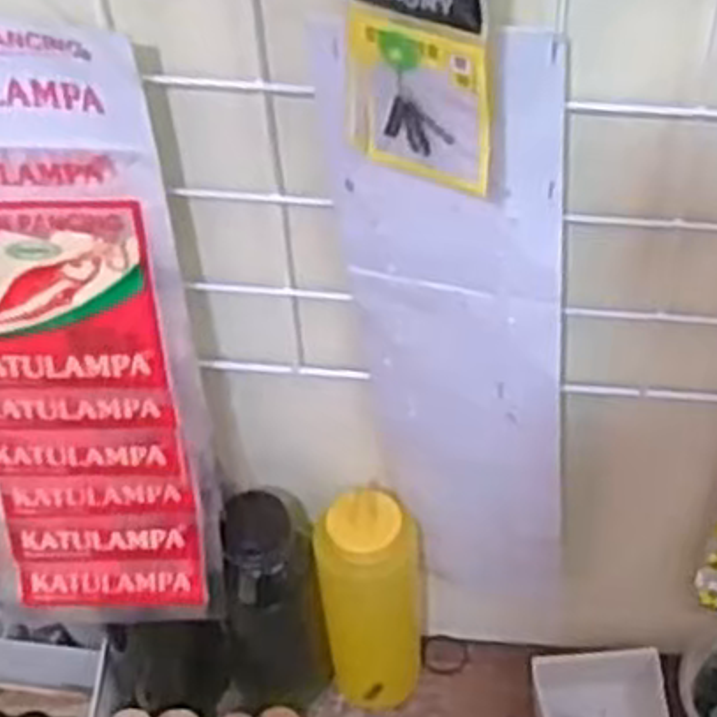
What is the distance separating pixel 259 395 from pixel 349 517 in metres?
0.10

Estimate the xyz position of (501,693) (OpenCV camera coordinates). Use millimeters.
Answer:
(95, 222, 814)

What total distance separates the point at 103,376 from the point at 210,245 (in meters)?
0.08

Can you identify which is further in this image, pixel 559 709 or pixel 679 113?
pixel 559 709

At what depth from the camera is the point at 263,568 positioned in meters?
0.71

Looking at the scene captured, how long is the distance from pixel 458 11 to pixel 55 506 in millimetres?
369

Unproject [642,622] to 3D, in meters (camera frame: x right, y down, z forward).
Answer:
(0.178, 0.165, 0.763)

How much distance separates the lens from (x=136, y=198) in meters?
0.54

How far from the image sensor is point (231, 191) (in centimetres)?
57.0

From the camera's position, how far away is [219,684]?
82.7cm

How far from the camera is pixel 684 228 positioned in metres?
0.54

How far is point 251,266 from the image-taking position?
603 millimetres

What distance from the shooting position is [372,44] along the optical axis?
436mm

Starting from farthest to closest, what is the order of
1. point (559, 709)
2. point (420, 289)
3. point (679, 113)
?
point (559, 709)
point (420, 289)
point (679, 113)

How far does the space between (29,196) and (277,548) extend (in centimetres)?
26.1

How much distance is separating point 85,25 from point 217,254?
0.13 metres

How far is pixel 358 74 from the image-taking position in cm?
44.8

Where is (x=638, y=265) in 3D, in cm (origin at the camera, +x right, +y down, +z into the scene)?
(12.8, -4.2, 56.2)

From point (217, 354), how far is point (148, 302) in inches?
3.38

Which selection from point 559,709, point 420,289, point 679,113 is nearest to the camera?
point 679,113

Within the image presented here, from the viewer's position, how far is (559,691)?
80.5 centimetres
